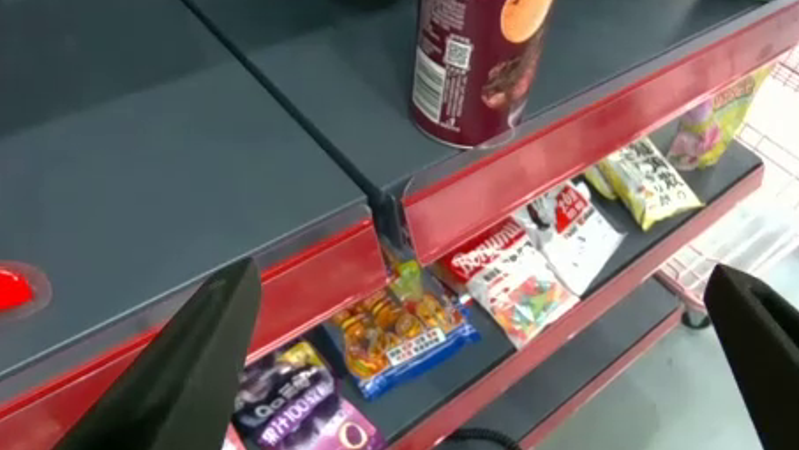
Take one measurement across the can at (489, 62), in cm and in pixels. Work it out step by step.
True span ~ 6.2 cm
Opposite edges: (417, 55), (536, 67)
Span in the image = sqrt((536 - 417)**2 + (67 - 55)**2) = 120 px
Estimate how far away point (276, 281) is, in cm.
27.0
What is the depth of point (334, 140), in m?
0.320
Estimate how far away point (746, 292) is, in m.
0.114
